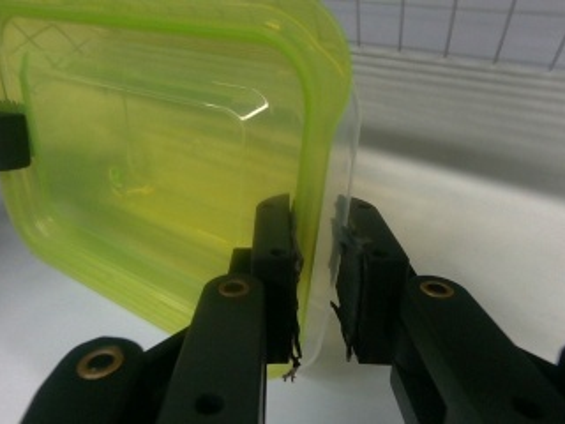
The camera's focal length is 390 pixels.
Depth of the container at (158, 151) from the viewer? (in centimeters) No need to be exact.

17 centimeters

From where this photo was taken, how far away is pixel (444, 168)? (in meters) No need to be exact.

0.18 meters

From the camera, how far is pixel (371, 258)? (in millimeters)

75 millimeters

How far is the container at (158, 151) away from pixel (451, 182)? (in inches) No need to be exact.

5 inches

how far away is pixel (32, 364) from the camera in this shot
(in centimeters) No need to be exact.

18 centimeters

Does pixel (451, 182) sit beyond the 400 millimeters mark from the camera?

no

